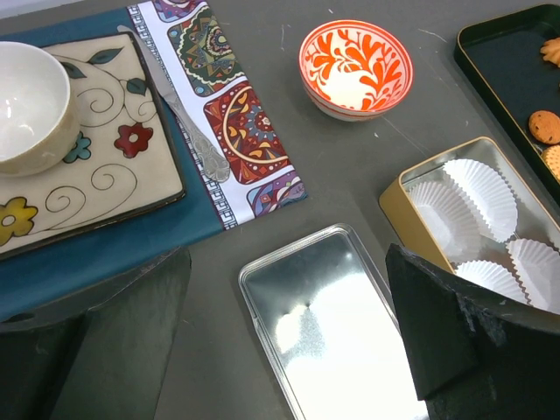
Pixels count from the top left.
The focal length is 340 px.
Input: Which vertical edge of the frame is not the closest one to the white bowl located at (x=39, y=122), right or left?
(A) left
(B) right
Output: (B)
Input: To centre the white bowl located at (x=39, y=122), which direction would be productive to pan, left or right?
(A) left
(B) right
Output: (A)
